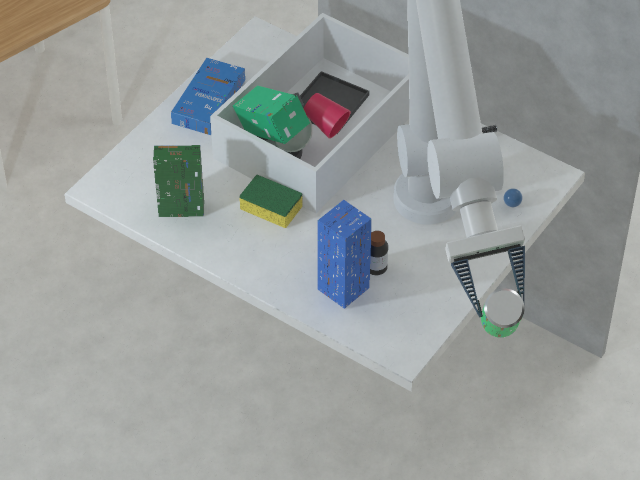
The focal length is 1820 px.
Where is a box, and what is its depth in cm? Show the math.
Position in the image: (344, 253)
Edges: (318, 254), (370, 254)
Size in the image = 370 - 318 = 52 px
True size ≈ 9.7 cm
Distance from the camera = focal length · true size / size in the image = 1820 · 9.7 / 52 = 339.5 cm
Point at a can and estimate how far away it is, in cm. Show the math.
Position in the image: (502, 312)
Edges: (484, 304), (519, 320)
Size in the image = √((519 - 484)² + (320 - 304)²) = 38 px
True size ≈ 6.4 cm
Distance from the camera = focal length · true size / size in the image = 1820 · 6.4 / 38 = 306.5 cm
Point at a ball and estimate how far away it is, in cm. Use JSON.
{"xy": [513, 197], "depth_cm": 360.1}
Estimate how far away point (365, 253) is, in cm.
339.8
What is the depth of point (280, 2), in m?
5.37
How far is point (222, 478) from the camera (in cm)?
426.3
